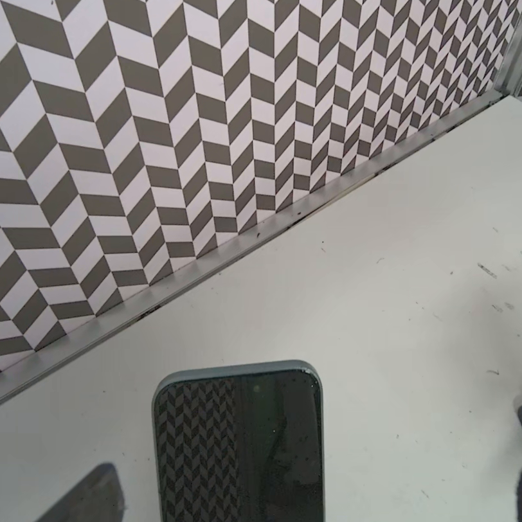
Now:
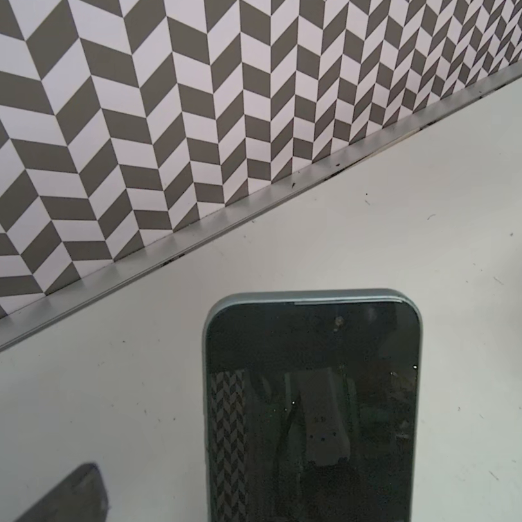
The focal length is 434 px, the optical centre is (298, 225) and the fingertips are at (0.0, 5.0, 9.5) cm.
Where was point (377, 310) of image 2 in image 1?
[291, 375]
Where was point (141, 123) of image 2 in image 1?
[114, 200]
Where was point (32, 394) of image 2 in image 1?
[24, 443]
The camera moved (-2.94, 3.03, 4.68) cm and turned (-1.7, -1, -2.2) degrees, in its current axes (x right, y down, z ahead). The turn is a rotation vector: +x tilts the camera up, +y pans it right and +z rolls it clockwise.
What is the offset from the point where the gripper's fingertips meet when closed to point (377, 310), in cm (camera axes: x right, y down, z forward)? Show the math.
Same point in image 1: (291, 375)
Lens distortion: small
Without the rotation = (291, 375) rotated by (1.7, 1, 2.2) degrees = (293, 360)
Shift in x = 293 - 377 = -84 px
Pixels from centre = 293 - 298 = -5 px
Depth = (focal length × move right - pixels from centre × move ahead) / shift = (434 × (-2.94) - (-5) × 4.68) / (-84) = (-1275.96 - (-23.4)) / (-84) = -1252.56 / (-84) = 14.9 cm
Right of the camera = (x - centre x) × depth / focal length = (377 - 298) × 14.9 / 434 = 2.7 cm
Down from the camera = (y - centre y) × depth / focal length = (310 - 225) × 14.9 / 434 = 2.9 cm
Offset = (right, down, depth) - fingertips = (2.7, 2.9, 14.9) - (0.0, 5.0, 9.5) = (2.7, -2.1, 5.4) cm
Between the fingers? no
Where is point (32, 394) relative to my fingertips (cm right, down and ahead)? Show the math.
Same point in image 1: (24, 443)
Lens distortion: small, but non-square pixels can throw off triangulation
Estimated depth ≈ 26.0 cm
Right of the camera ≈ -16.1 cm
Down from the camera ≈ 9.6 cm
Offset = (right, down, depth) - fingertips = (-16.1, 9.6, 26.0) - (0.0, 5.0, 9.5) = (-16.1, 4.6, 16.5) cm
Between the fingers? no
